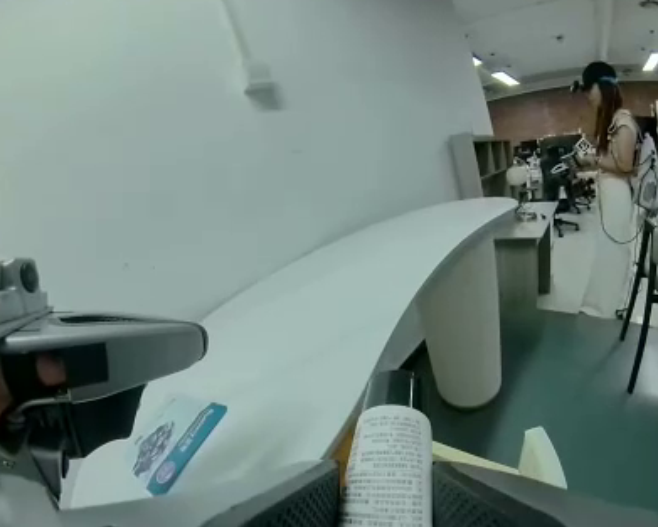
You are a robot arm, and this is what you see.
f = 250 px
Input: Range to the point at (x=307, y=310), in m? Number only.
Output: 0.403
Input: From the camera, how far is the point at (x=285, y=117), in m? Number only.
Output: 0.835
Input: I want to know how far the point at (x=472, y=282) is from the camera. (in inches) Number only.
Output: 25.8
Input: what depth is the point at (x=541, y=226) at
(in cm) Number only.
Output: 123.3
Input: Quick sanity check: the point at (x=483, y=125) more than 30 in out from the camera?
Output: Yes
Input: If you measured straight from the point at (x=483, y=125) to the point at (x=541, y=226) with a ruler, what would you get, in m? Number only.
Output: 0.970
